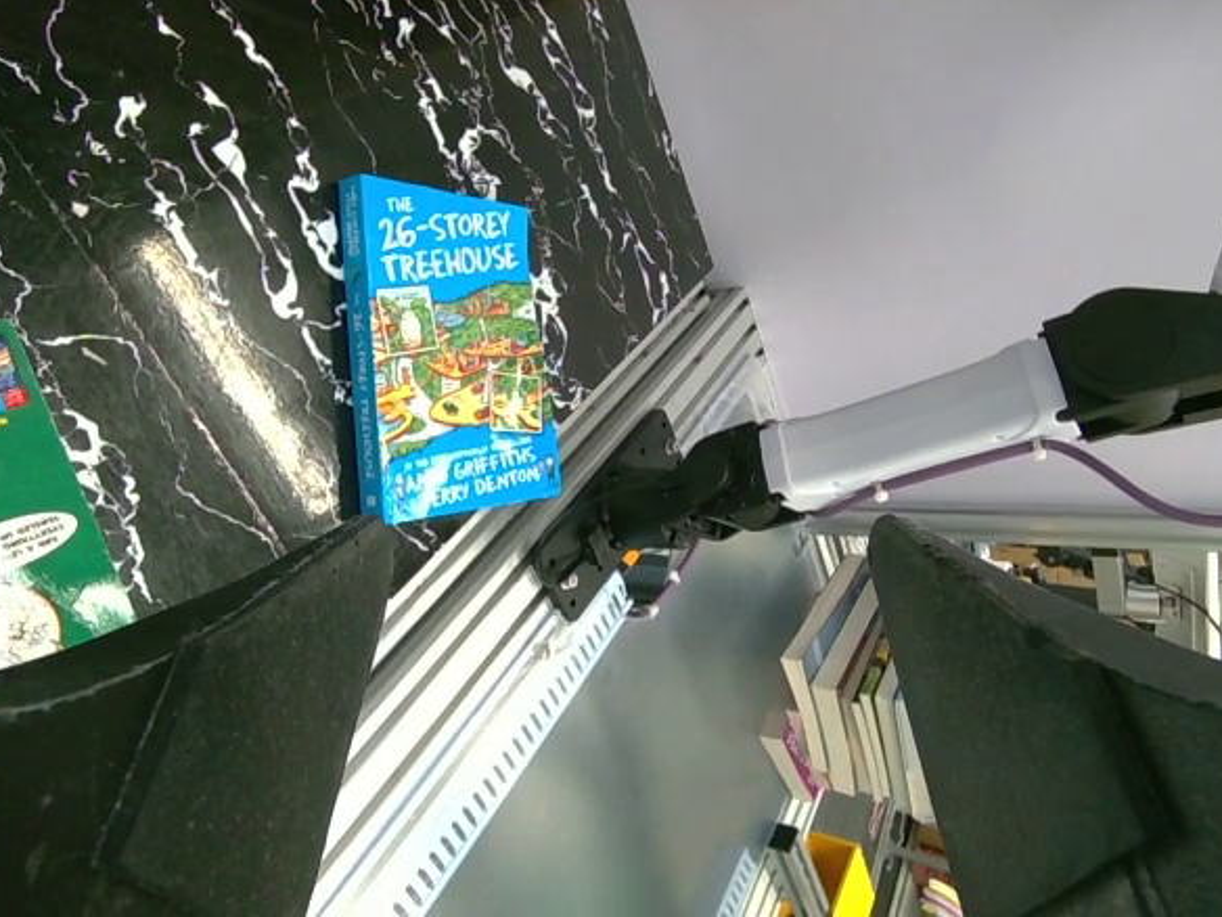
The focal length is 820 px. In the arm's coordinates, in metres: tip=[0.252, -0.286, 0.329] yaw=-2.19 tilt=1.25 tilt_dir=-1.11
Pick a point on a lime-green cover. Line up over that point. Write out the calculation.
Lime-green cover: pixel (51, 593)
Going straight down, the gripper lands at: (23, 517)
Offset right in the image: about 0.012 m
Offset up in the image: about -0.029 m
Image right, in the arm's axes = (cos(yaw), sin(yaw)) = (cos(-2.19), sin(-2.19)) = (-0.580, -0.814)
Image up, in the arm's axes = (-sin(yaw), cos(yaw)) = (0.814, -0.580)
Move = offset right * image right + offset up * image up = 0.012 * (-0.580, -0.814) + (-0.029) * (0.814, -0.580) = (-0.031, 0.007) m
Target = tip + move = (0.252, -0.286) + (-0.031, 0.007) = (0.221, -0.279) m
Length of the move = sqrt((-0.031)^2 + 0.007^2) = 0.032 m
Already lined up (within 0.02 m)? 0.032 >= 0.02, so no
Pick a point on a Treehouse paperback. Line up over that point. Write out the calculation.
Treehouse paperback: pixel (457, 434)
Going straight down, the gripper lands at: (23, 517)
Offset right in the image: about 0.221 m
Offset up in the image: about 0.055 m
Image right, in the arm's axes = (cos(yaw), sin(yaw)) = (cos(-2.19), sin(-2.19)) = (-0.580, -0.814)
Image up, in the arm's axes = (-sin(yaw), cos(yaw)) = (0.814, -0.580)
Move = offset right * image right + offset up * image up = 0.221 * (-0.580, -0.814) + 0.055 * (0.814, -0.580) = (-0.083, -0.212) m
Target = tip + move = (0.252, -0.286) + (-0.083, -0.212) = (0.169, -0.498) m
Length of the move = sqrt((-0.083)^2 + (-0.212)^2) = 0.228 m
Already lined up (within 0.02 m)? 0.228 >= 0.02, so no
